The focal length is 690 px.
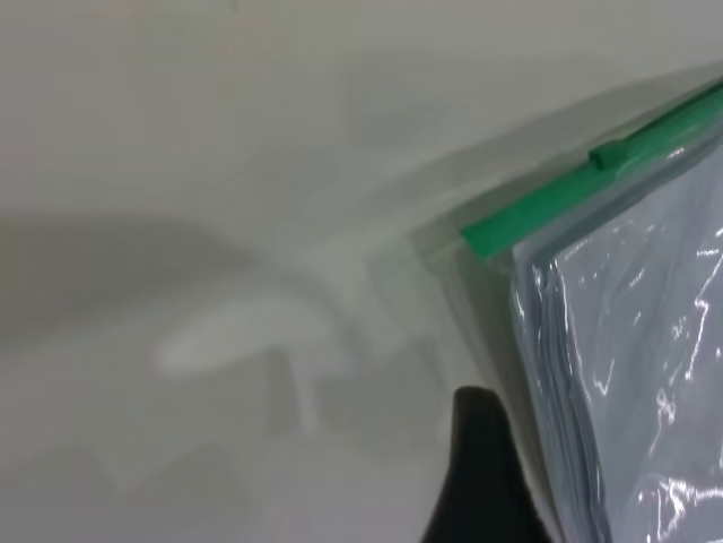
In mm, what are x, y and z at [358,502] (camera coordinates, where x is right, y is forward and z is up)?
(-3, 203, -65)

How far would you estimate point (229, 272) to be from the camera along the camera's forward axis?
0.638 feet

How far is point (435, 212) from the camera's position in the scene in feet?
0.729

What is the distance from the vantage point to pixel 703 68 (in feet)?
0.898

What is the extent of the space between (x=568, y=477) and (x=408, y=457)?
0.058 metres

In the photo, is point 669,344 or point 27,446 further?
point 669,344

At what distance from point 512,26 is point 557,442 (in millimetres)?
142

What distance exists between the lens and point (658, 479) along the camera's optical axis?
24.3 centimetres

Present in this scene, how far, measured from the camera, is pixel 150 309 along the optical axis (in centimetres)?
18.5

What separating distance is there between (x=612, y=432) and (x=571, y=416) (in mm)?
20

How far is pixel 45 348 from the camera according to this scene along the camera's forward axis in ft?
0.573

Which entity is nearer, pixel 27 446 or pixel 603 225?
pixel 27 446

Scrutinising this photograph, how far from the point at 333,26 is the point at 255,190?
0.058m

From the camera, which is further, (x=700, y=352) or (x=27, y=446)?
(x=700, y=352)

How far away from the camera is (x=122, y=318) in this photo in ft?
0.598

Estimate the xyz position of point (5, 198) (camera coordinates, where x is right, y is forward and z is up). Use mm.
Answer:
(-91, 174, 20)

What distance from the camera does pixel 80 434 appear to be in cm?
17.6

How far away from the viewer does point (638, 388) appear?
23.9cm

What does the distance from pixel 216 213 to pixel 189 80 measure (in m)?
0.038

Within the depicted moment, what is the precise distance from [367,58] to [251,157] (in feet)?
0.167

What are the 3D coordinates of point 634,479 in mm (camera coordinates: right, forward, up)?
(90, 237, -68)
